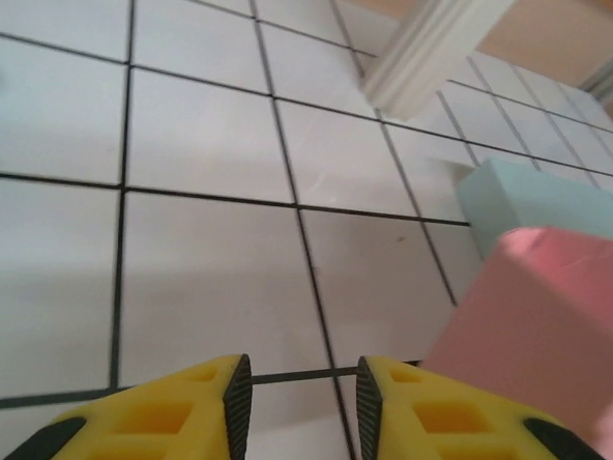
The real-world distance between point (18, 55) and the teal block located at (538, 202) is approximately 0.348 m.
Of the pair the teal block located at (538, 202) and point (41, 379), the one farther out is the teal block located at (538, 202).
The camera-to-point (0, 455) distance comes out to 0.133 m.
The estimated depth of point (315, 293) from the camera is 0.223 m.
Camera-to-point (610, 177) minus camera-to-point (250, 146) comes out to 0.241 m.
